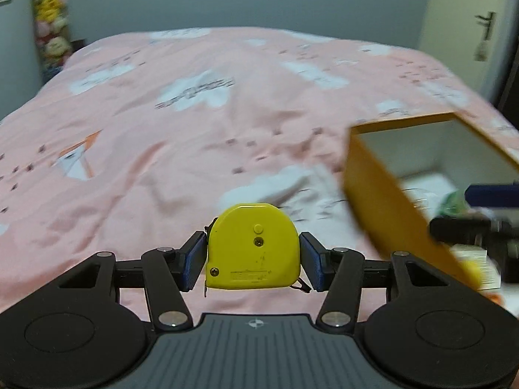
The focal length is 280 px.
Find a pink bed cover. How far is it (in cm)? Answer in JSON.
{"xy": [127, 154], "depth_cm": 39.4}
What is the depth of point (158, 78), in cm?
59.2
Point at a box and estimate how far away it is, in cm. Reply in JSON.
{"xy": [403, 164], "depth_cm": 40.3}
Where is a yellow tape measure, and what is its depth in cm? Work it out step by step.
Pixel: (253, 239)
Opposite edges: (252, 203), (252, 288)
Size in the image = 288 − 203 = 85 px
True size ≈ 4.5 cm
Depth = focal length × true size / size in the image = 280 × 4.5 / 85 = 14.8 cm
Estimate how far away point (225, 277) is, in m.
0.136
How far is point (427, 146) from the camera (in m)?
0.395
